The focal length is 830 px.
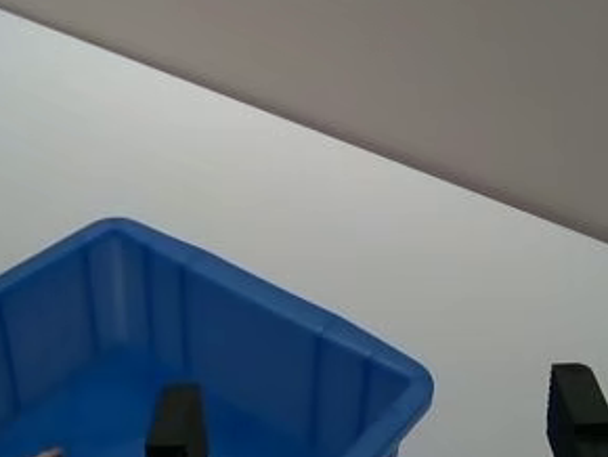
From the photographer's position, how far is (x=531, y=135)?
0.53 meters

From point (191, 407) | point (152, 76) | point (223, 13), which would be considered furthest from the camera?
point (152, 76)

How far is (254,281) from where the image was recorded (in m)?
0.36

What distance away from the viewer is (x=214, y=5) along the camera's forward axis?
0.64 meters

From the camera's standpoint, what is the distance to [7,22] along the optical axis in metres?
0.76

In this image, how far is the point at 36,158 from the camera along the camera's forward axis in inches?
22.59

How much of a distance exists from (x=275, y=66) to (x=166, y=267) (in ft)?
0.97

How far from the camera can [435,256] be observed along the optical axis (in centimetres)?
50.1

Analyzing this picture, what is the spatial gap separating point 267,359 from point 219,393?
44 millimetres

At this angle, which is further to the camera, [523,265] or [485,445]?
[523,265]

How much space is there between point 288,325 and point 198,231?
0.18 metres

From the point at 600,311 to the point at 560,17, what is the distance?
0.17 m

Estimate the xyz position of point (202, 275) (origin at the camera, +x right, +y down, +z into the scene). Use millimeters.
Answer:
(-44, 20, 364)

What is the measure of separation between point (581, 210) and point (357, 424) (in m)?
0.26

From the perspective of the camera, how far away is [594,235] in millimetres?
530

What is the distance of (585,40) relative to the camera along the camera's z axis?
47.7cm

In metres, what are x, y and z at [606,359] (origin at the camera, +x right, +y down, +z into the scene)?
(0.160, 0.069, 0.431)

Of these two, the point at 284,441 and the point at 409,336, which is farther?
the point at 409,336

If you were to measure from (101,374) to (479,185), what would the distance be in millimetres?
291

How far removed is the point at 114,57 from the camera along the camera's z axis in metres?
0.71

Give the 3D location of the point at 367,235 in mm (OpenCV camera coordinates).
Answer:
(40, 4, 517)

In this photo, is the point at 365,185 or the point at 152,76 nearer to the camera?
the point at 365,185

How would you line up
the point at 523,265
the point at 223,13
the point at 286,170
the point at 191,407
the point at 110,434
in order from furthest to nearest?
the point at 223,13
the point at 286,170
the point at 523,265
the point at 110,434
the point at 191,407
